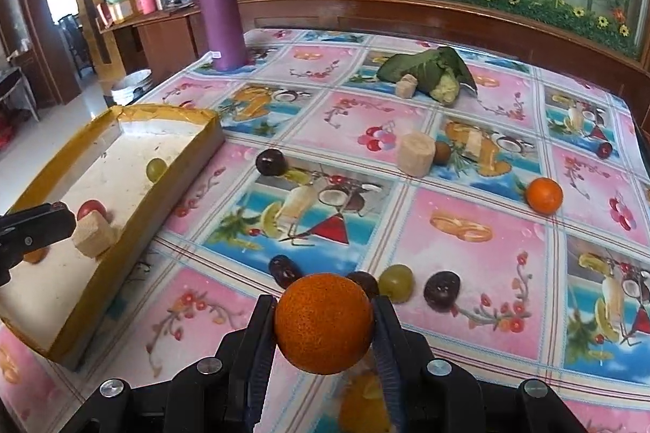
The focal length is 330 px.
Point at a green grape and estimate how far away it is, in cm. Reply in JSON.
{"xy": [396, 282], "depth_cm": 20.1}
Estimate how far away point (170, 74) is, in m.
1.527
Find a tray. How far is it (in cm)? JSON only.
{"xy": [173, 177], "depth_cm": 27.3}
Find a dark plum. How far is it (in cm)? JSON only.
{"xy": [270, 161], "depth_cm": 29.4}
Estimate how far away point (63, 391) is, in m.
0.163
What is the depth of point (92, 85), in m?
2.883
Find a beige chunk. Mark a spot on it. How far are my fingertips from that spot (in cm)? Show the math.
Where the fingertips would meet: pixel (322, 309), depth ≈ 12.9 cm
Beige chunk: pixel (415, 153), depth ≈ 26.8 cm
Ahead = object depth - fingertip depth = 26.8 - 12.9 = 13.9 cm
Right of the fingertips ≈ 8.0 cm
Down from the fingertips ≈ -9.2 cm
Straight-line distance = √(ahead² + right² + down²) = √(13.9² + 8.0² + (-9.2)²) = 18.5 cm
